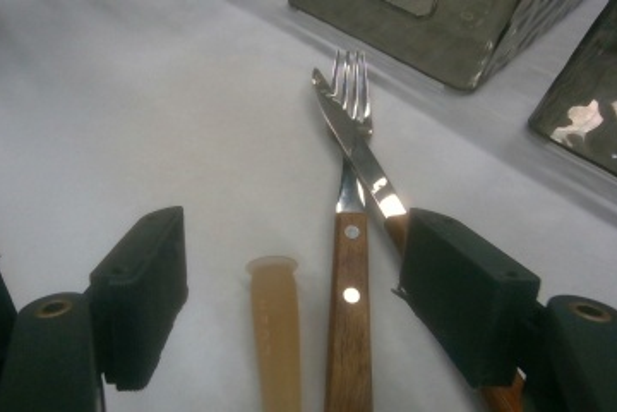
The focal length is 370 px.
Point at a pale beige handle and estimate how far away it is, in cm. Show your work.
Position in the image: (275, 297)
Edges: (256, 335), (298, 333)
Size in pixels = √((298 - 256)² + (335 - 333)²) = 42 px
Actual size ≈ 1.6 cm
Distance from the camera = focal length × actual size / size in pixels = 370 × 1.6 / 42 = 14.1 cm
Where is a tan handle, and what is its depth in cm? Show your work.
Position in the image: (350, 337)
Edges: (329, 312), (369, 312)
Size in pixels = 369 - 329 = 40 px
Actual size ≈ 1.4 cm
Distance from the camera = focal length × actual size / size in pixels = 370 × 1.4 / 40 = 12.9 cm
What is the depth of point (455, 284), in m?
0.077
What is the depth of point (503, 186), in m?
0.175
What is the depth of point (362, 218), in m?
0.158
